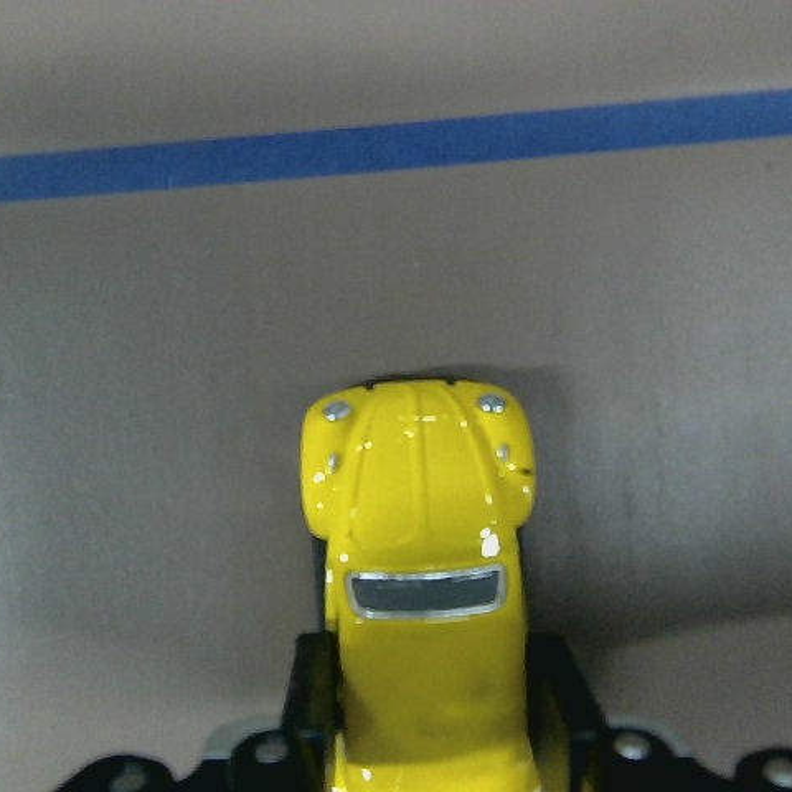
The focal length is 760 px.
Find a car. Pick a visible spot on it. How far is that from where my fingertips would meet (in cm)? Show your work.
Where the fingertips would meet: at (437, 673), depth ~ 16.0 cm
Car: at (416, 466), depth ~ 14.7 cm
Ahead = object depth - fingertip depth = 14.7 - 16.0 = -1.3 cm
Right of the fingertips ~ -0.5 cm
Down from the fingertips ~ -4.5 cm
Distance = sqrt(ahead**2 + right**2 + down**2) = sqrt((-1.3)**2 + (-0.5)**2 + (-4.5)**2) = 4.7 cm
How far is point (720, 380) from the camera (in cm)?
17.6
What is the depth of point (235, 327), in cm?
17.5
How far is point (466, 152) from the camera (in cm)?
17.2
